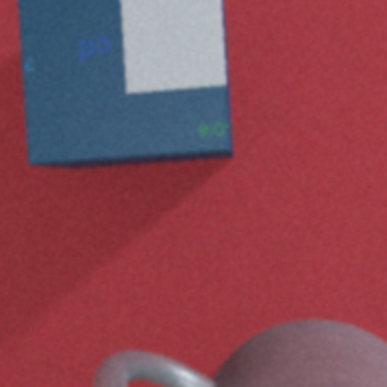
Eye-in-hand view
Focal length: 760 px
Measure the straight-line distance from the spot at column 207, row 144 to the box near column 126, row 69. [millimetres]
34 mm
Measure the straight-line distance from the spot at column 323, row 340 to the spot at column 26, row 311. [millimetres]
118 mm
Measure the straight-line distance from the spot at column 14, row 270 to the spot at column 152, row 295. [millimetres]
56 mm
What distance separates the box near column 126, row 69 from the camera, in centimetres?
23.5 cm
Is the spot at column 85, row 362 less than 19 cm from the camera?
No
